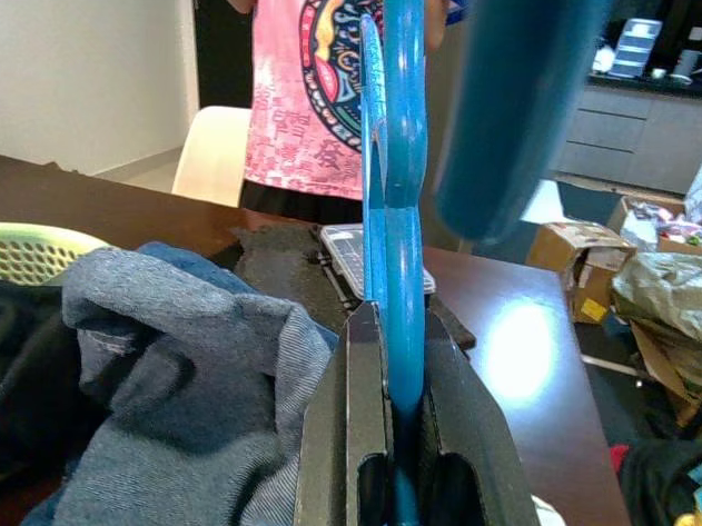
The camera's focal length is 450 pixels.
Prompt: Pick the farther one: point <508, 115> or point <305, 276>.
Response: point <305, 276>

Prompt: Compute the depth of point <244, 375> in camera coordinates.
Response: 0.163m

Prompt: Which is closer: point <512, 215>, point <276, 139>?
Response: point <512, 215>

Prompt: Range to point <455, 125>?
Response: 0.072m

Prompt: Please tell me the depth of point <344, 211> as seen from the camera.
Response: 0.817m

Prompt: how far point <244, 375> from point <344, 211>
Response: 0.668m

